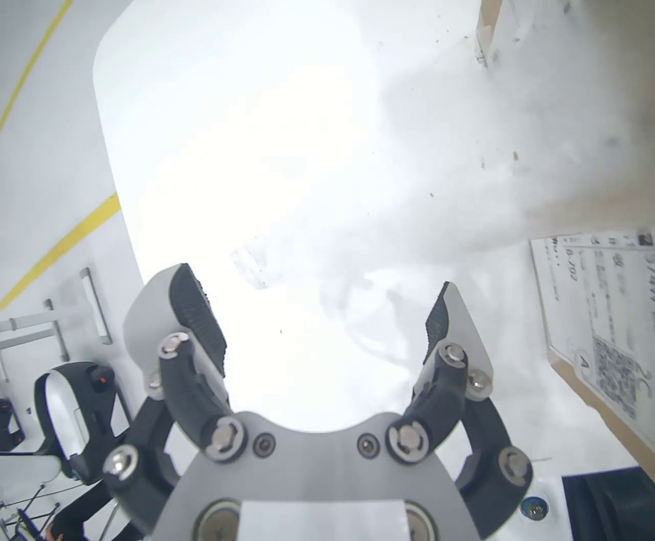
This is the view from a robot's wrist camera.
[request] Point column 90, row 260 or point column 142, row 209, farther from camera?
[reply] point column 90, row 260
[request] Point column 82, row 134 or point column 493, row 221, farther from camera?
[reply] point column 82, row 134
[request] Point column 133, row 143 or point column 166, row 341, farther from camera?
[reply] point column 133, row 143
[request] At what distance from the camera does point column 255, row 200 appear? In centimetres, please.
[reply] ~22.9 centimeters
